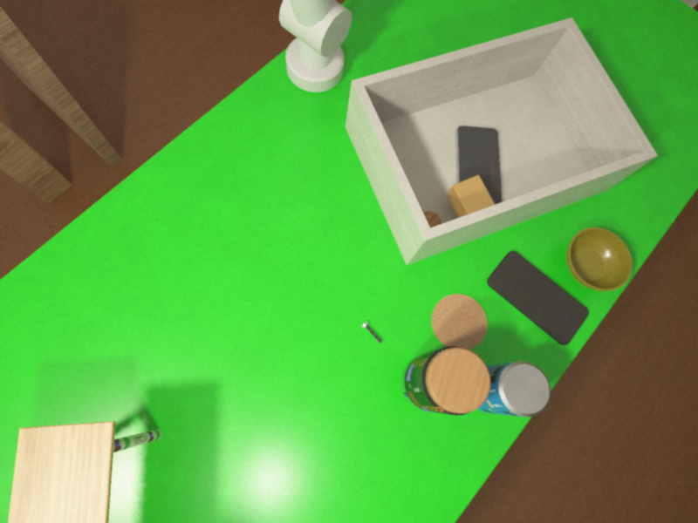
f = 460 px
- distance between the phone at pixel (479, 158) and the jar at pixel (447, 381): 0.41 m.
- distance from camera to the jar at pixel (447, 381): 0.52 m.
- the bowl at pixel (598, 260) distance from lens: 0.74 m.
